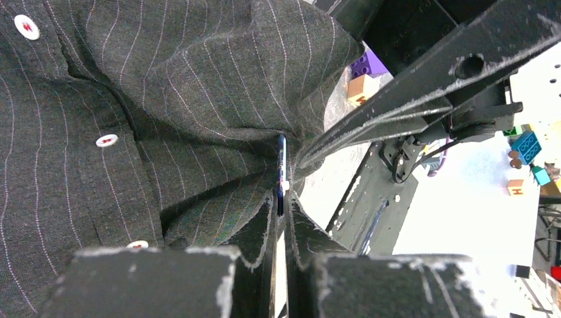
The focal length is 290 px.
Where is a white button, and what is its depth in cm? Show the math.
Location: (108, 140)
Edges: (97, 144), (118, 137)
Apparent size = √((118 - 97)² + (144 - 137)²) = 22 px
True size ≈ 1.2 cm
Distance from the camera = focal length × true size / apparent size = 290 × 1.2 / 22 = 15.8 cm
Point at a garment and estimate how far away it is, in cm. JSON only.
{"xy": [195, 77], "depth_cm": 13.7}
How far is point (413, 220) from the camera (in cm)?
44.4
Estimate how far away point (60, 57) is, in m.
0.150
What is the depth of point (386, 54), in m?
0.165
